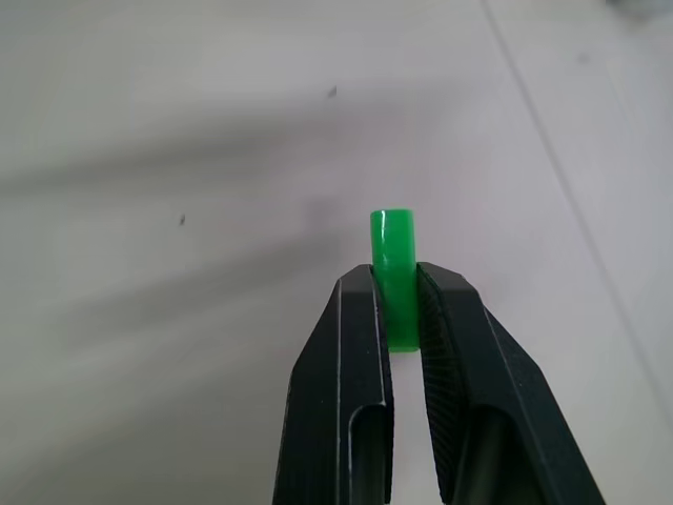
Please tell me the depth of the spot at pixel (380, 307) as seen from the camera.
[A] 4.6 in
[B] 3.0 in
[B]
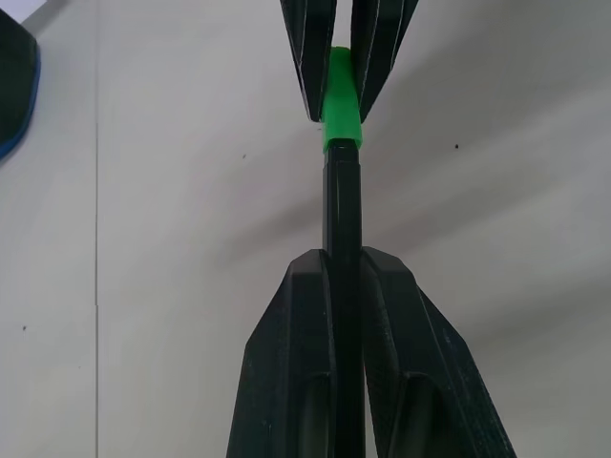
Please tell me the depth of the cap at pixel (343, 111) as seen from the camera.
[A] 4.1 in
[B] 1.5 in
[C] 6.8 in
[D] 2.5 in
[A]
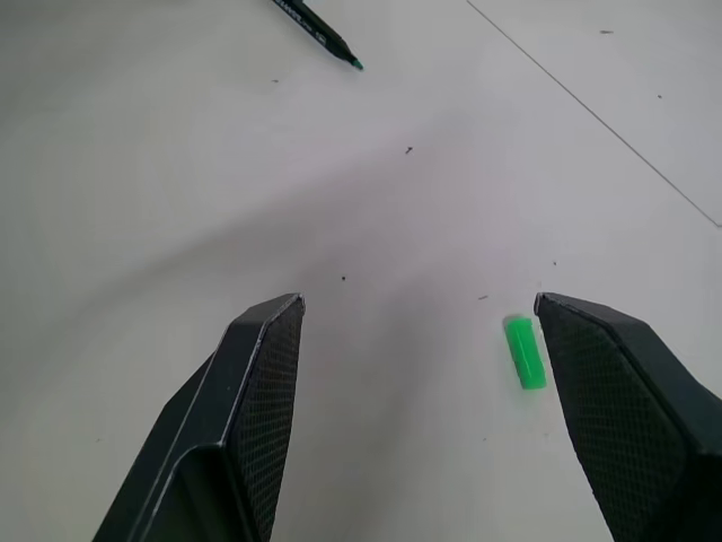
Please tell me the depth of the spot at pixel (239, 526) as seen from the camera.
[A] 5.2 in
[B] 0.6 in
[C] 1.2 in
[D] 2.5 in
[D]
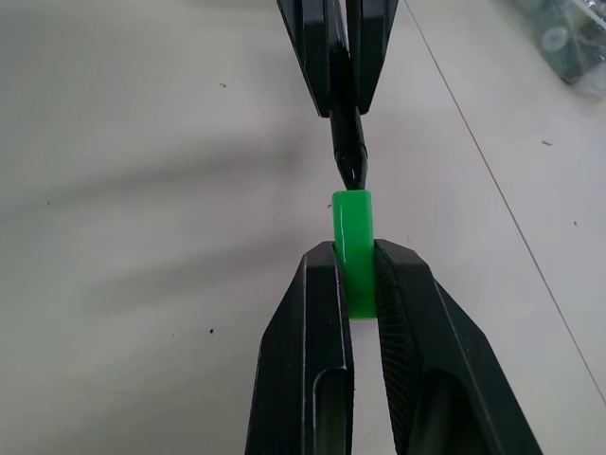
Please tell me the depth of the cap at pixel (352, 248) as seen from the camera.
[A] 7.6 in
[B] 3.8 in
[B]
